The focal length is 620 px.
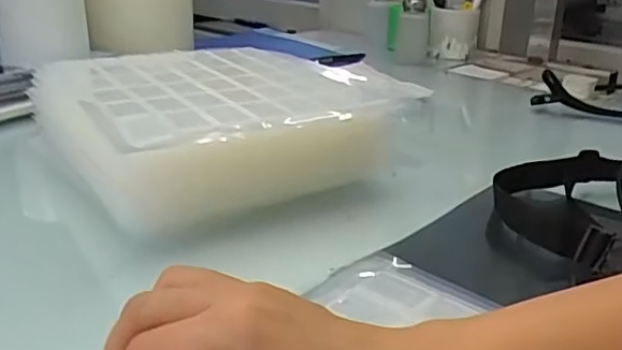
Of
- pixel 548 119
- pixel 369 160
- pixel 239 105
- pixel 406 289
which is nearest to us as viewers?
pixel 406 289

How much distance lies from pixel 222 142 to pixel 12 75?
442mm

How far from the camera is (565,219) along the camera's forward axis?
1.498 feet

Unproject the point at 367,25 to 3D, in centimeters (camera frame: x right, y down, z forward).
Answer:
(12.3, -32.4, 134.1)

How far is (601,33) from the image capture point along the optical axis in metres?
1.814

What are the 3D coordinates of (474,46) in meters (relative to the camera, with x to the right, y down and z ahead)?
(0.316, -0.248, 1.193)

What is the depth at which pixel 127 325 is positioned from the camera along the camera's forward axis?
246mm

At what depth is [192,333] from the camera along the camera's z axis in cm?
22.6

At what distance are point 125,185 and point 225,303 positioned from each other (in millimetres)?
209

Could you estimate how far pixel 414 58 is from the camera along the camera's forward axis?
120.1cm

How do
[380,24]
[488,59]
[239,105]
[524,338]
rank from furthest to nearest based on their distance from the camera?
[380,24]
[488,59]
[239,105]
[524,338]

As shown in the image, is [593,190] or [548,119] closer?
[593,190]

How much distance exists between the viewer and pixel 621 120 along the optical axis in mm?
799

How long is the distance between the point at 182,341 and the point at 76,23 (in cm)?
75.4

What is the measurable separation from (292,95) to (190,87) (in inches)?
3.54

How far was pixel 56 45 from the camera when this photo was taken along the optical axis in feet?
2.985

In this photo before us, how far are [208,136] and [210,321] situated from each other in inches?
8.90

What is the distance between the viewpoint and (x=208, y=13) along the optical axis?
81.78 inches

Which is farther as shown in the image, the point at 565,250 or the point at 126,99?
the point at 126,99

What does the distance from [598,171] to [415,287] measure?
28.1cm

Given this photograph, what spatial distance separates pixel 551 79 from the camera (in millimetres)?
843

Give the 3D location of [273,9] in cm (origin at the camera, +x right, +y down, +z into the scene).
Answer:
(-11.8, -52.1, 195.7)

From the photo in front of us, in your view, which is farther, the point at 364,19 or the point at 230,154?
the point at 364,19
